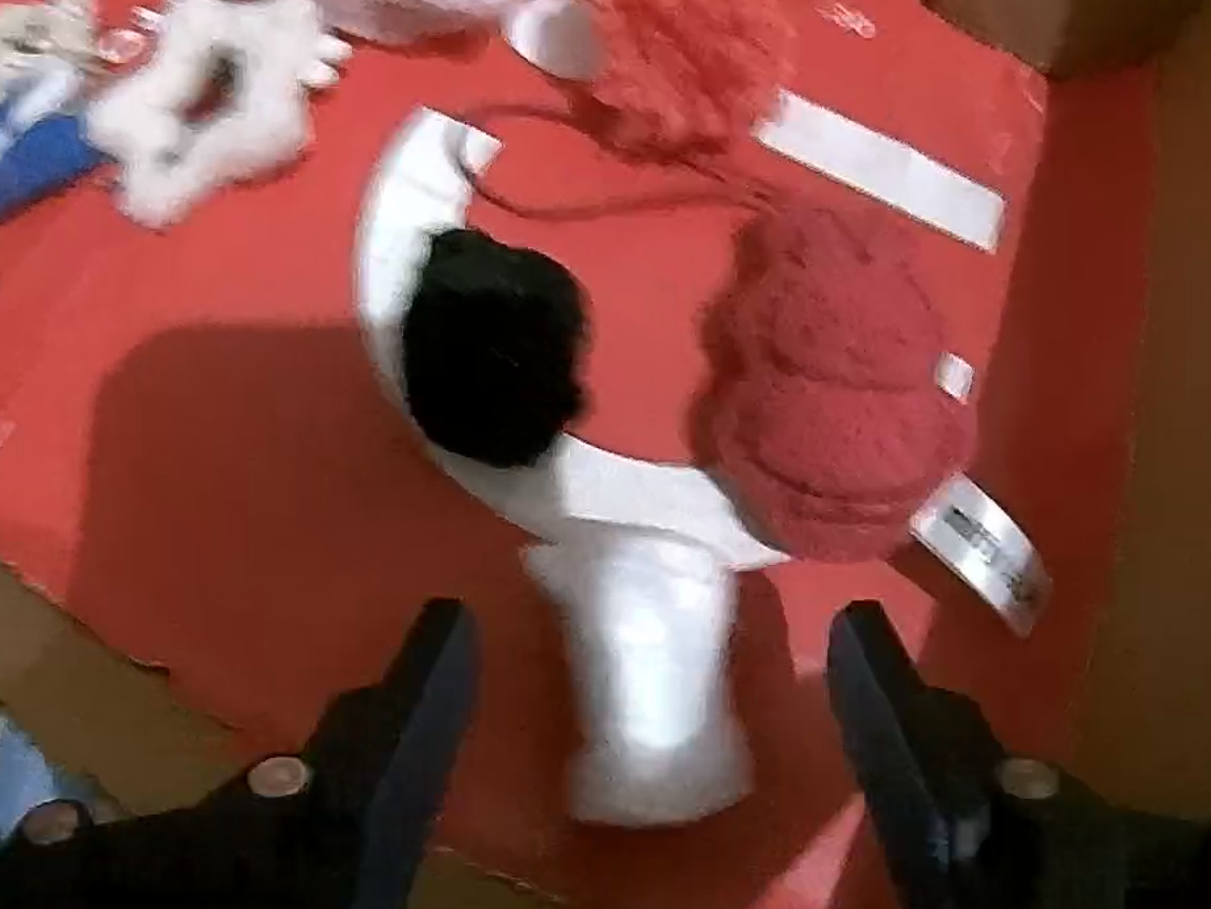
Check whether the width of the black pompom is under 0.017 meters. No
